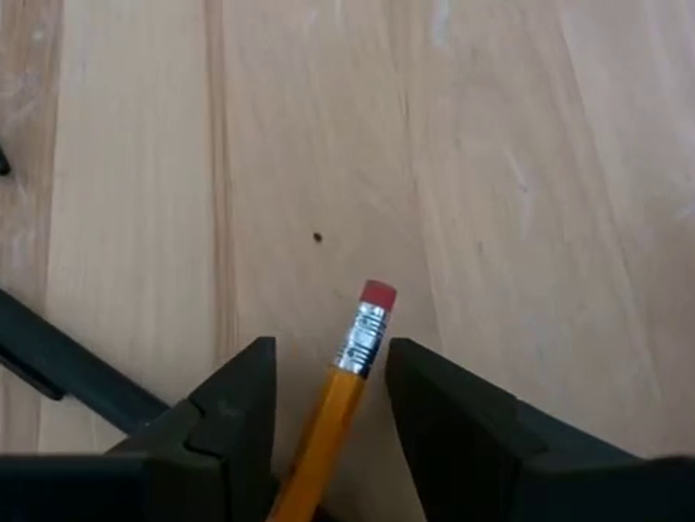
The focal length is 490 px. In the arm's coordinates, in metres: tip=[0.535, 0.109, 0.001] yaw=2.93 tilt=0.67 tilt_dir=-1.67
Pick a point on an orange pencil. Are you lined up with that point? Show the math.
Orange pencil: pixel (339, 382)
Spot straight below the gripper: (332, 354)
Gap right in the image ≈ 0.001 m
Gap up in the image ≈ -0.006 m
Image right, in the arm's axes = (cos(yaw), sin(yaw)) = (cos(2.93), sin(2.93)) = (-0.978, 0.210)
Image up, in the arm's axes = (-sin(yaw), cos(yaw)) = (-0.210, -0.978)
Move = gap right × image right + gap up × image up = 0.001 × (-0.978, 0.210) + (-0.006) × (-0.210, -0.978) = (0.000, 0.006) m
Target = tip + move = (0.535, 0.109) + (0.000, 0.006) = (0.535, 0.115) m
Distance to move = √(0.000² + 0.006²) = 0.006 m
Lined up (within 0.02 m)? 0.006 < 0.02, so yes
